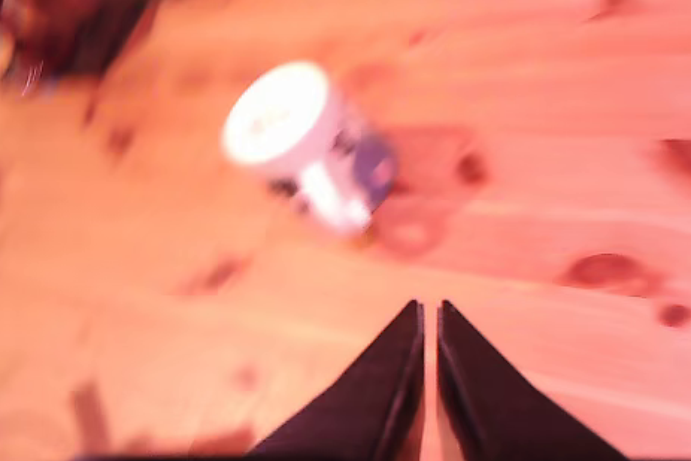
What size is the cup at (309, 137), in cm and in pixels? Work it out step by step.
True size ≈ 11.0 cm
Edges: (245, 92), (387, 193)
Size in pixels = sqrt((387 - 245)^2 + (193 - 92)^2) = 174 px
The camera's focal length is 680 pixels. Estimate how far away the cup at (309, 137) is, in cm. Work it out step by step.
Depth = focal length * true size / size in pixels = 680 * 11.0 / 174 = 43.0 cm
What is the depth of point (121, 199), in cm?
55.9
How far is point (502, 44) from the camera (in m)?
0.47
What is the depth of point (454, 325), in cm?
11.7
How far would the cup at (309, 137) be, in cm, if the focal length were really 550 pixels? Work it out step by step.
Depth = focal length * true size / size in pixels = 550 * 11.0 / 174 = 34.8 cm
